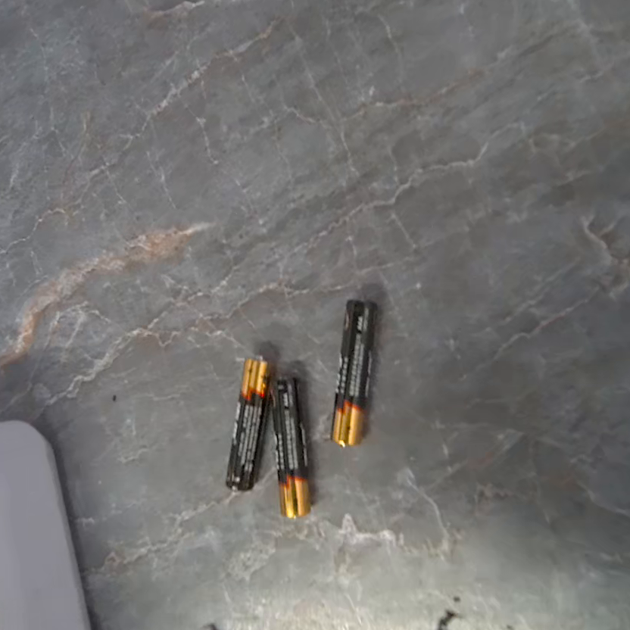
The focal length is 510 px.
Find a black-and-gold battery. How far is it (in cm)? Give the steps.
Location: (251, 415)
Opposite edges: (238, 489), (259, 360)
Apparent size = √((259 - 238)² + (489 - 360)²) = 131 px
Real size ≈ 4.2 cm
Depth = focal length × real size / apparent size = 510 × 4.2 / 131 = 16.4 cm
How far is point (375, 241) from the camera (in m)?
0.167
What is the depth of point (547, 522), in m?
0.149
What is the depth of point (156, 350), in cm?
19.8
